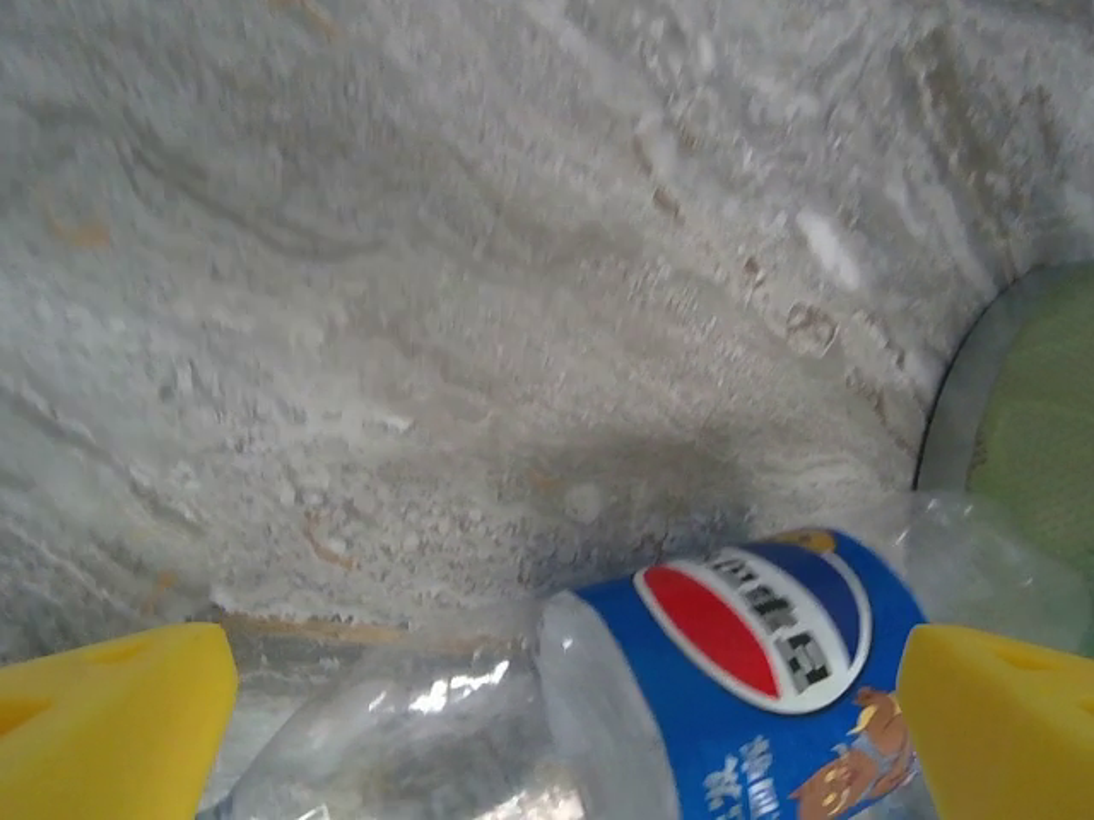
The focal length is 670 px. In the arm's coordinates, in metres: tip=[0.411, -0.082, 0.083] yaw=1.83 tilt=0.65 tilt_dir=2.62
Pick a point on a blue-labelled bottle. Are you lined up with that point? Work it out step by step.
Blue-labelled bottle: pixel (752, 650)
Going straight down, the gripper lands at: (425, 566)
Gap right in the picture ≈ 0.053 m
Gap up in the picture ≈ -0.014 m
Picture right, in the arm's axes = (cos(yaw), sin(yaw)) = (cos(1.83), sin(1.83)) = (-0.256, 0.967)
Picture up, in the arm's axes = (-sin(yaw), cos(yaw)) = (-0.967, -0.256)
Move = gap right · picture right + gap up · picture up = 0.053 · (-0.256, 0.967) + (-0.014) · (-0.967, -0.256) = (0.000, 0.055) m
New position = tip + move = (0.411, -0.082) + (0.000, 0.055) = (0.411, -0.027) m
Distance to move = √(0.000² + 0.055²) = 0.055 m
Lined up (within 0.02 m)? 0.055 ≥ 0.02, so no
